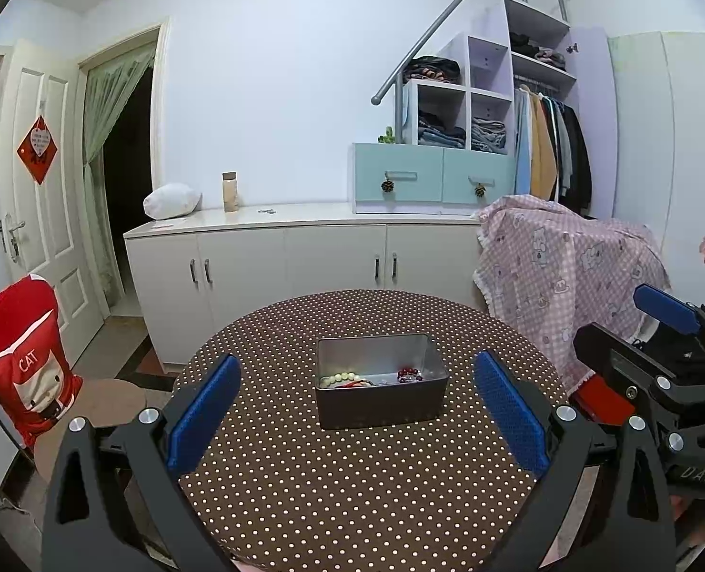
Question: What's the depth to the bottle at 230,192?
Answer: Roughly 51.4 in

Question: Distance of the white bag at 171,201 from the lens?
Answer: Roughly 47.9 in

Question: Estimate the true distance between the white low cabinet at 304,263 and the pink checked cloth at 566,268.
Answer: Roughly 36.4 in

Question: The white low cabinet at 304,263 vs the brown polka-dot cloth at 356,491: is the first one nearer the camera? (yes/no)
Answer: No

Question: Find the depth of the spot at 604,182.
Answer: Roughly 38.6 in

Question: Taking depth into account, what's the distance between the brown polka-dot cloth at 356,491 and the bottle at 230,192?
Answer: Roughly 54.8 in

Question: Find the depth of the pink checked cloth at 566,268.
Answer: Roughly 28.1 in

Question: Please tell me the depth of the grey metal box at 381,390 as seen from the camera.
Answer: Roughly 11.2 in

